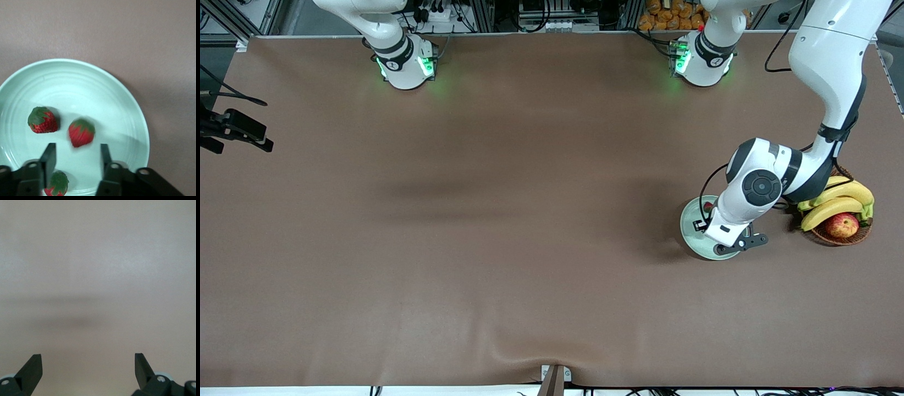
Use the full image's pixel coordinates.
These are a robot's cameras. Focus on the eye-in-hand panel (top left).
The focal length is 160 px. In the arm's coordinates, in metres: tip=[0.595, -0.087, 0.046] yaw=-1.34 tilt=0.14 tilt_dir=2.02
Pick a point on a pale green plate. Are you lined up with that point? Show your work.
Pale green plate: pixel (78, 89)
Where the gripper would land: (82, 147)
Offset right in the image ≈ -0.005 m
Offset up in the image ≈ 0.067 m
Image right, in the arm's axes = (cos(yaw), sin(yaw)) = (cos(-1.34), sin(-1.34)) = (0.229, -0.973)
Image up, in the arm's axes = (-sin(yaw), cos(yaw)) = (0.973, 0.229)
Move = offset right × image right + offset up × image up = -0.005 × (0.229, -0.973) + 0.067 × (0.973, 0.229) = (0.064, 0.020) m
New position = tip + move = (0.595, -0.087) + (0.064, 0.020) = (0.659, -0.067) m
Distance to move = √(0.064² + 0.020²) = 0.067 m
Lined up (within 0.02 m)? 0.067 ≥ 0.02, so no
